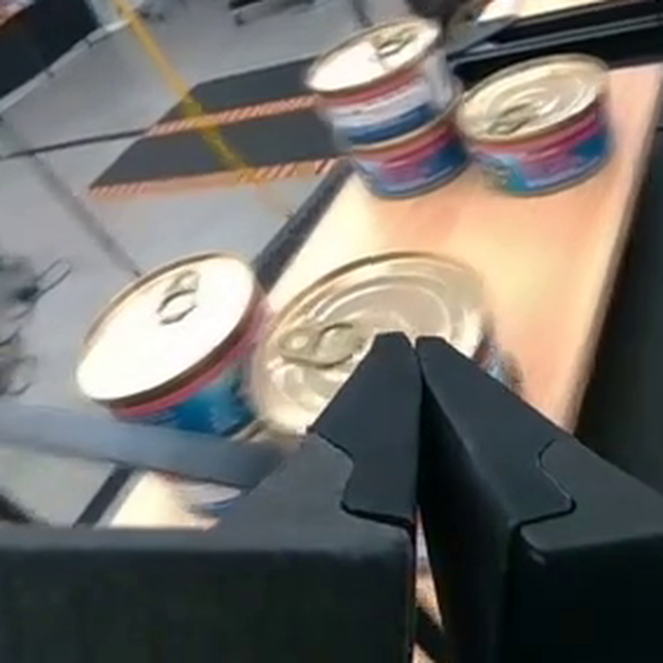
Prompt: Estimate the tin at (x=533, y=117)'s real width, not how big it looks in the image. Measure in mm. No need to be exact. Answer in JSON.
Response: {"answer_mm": 77}

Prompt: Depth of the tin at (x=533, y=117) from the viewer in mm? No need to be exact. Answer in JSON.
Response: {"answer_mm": 419}

